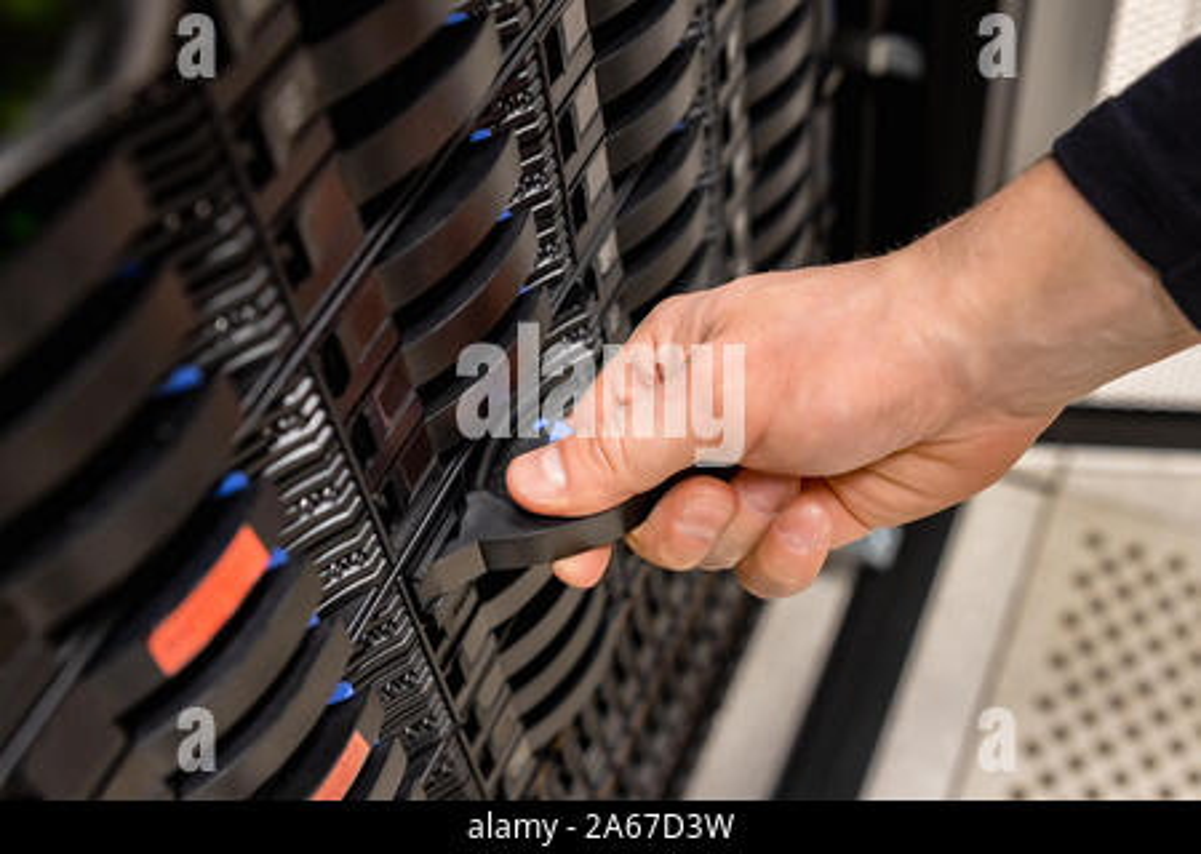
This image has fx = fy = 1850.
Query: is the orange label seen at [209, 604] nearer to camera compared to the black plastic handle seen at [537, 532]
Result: Yep
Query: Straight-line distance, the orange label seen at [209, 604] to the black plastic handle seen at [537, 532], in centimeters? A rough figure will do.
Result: ~13cm
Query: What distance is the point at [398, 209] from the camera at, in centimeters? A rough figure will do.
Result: ~53cm
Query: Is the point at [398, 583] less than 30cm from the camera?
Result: Nope
